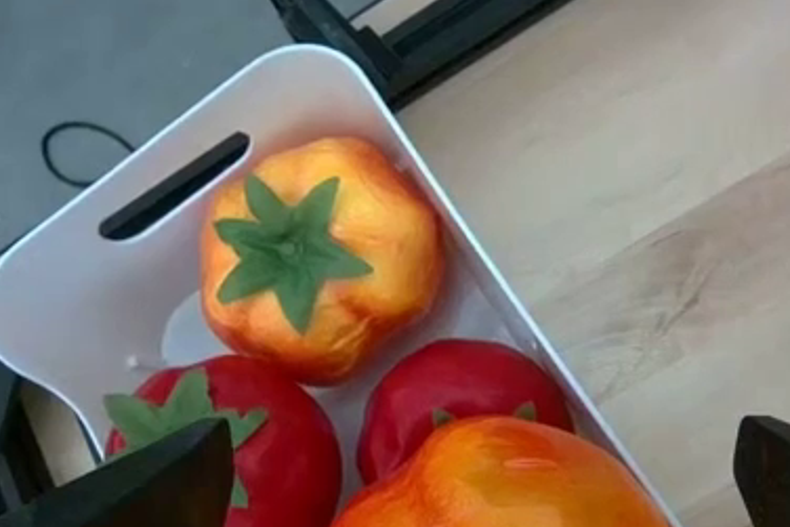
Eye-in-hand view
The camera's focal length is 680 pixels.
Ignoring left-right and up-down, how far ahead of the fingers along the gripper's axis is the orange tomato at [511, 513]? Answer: 14 millimeters
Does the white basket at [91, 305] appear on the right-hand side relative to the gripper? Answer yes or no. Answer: no
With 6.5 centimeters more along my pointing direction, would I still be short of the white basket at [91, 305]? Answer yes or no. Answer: yes
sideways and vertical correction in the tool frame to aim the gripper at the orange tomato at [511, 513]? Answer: 7 millimeters to the right; 21 millimeters down
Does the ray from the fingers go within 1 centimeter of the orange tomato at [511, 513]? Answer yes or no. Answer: no
